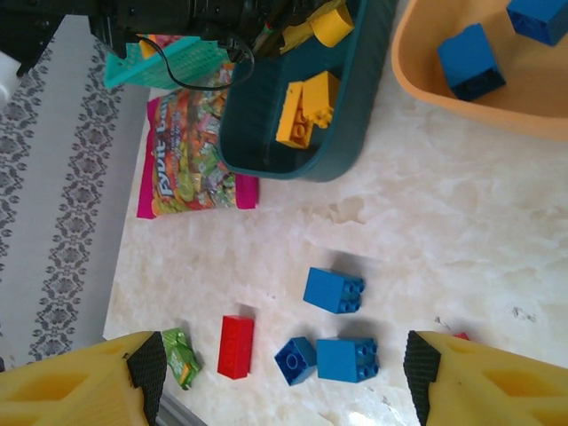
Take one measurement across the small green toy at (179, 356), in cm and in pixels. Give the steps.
Physical size ≈ 7.5 cm
Opposite edges: (167, 330), (191, 381)
Size in pixels = sqrt((191 - 167)^2 + (381 - 330)^2) = 56 px
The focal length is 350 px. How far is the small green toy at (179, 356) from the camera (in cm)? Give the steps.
Depth = focal length * physical size / size in pixels = 350 * 7.5 / 56 = 46.9 cm
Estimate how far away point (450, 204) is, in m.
0.27
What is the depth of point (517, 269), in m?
0.24
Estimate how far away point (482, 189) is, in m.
0.26
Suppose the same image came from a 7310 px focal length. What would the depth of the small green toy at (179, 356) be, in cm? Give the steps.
Depth = focal length * physical size / size in pixels = 7310 * 7.5 / 56 = 979.0 cm
